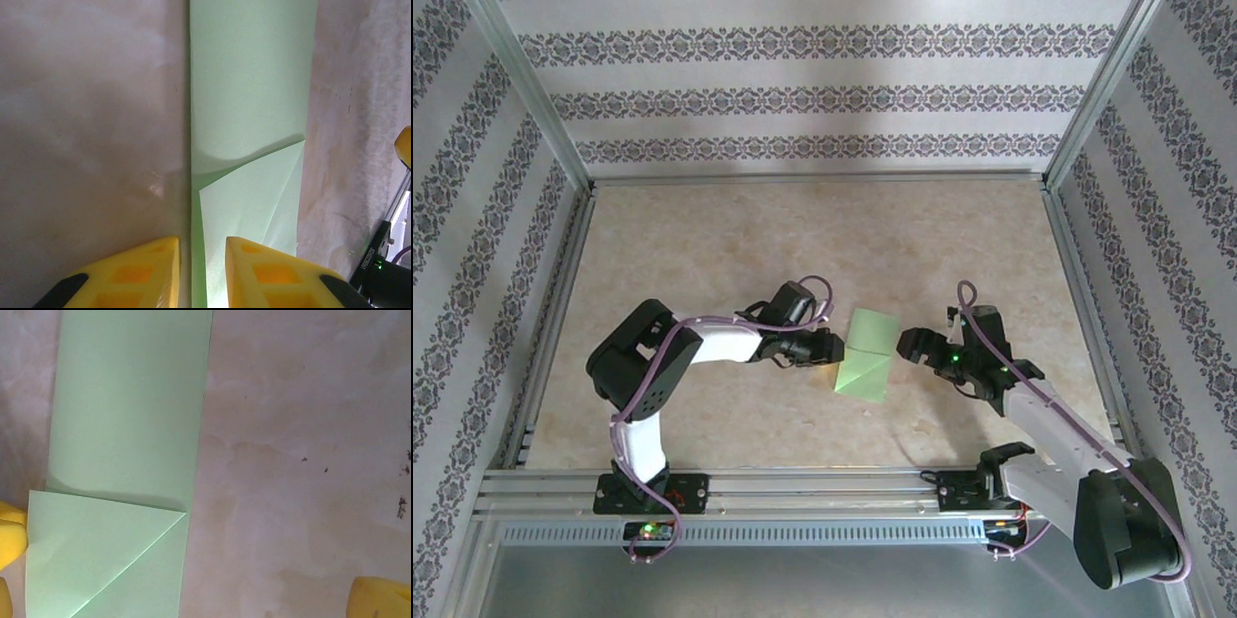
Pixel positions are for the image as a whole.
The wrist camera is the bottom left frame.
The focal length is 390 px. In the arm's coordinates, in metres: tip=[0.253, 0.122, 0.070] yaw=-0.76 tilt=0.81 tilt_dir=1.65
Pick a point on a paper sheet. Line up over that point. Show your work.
Paper sheet: pixel (130, 396)
Where the gripper would land: (281, 553)
Error right in the picture: about -0.074 m
Error up in the picture: about 0.066 m
Picture right, in the arm's axes = (cos(yaw), sin(yaw)) = (cos(-0.76), sin(-0.76)) = (0.725, -0.689)
Picture up, in the arm's axes = (-sin(yaw), cos(yaw)) = (0.689, 0.725)
Move = error right * picture right + error up * picture up = -0.074 * (0.725, -0.689) + 0.066 * (0.689, 0.725) = (-0.008, 0.099) m
Goal = tip + move = (0.253, 0.122) + (-0.008, 0.099) = (0.245, 0.221) m
Length of the move = sqrt((-0.008)^2 + 0.099^2) = 0.099 m
Already lined up (within 0.02 m)? 0.099 >= 0.02, so no
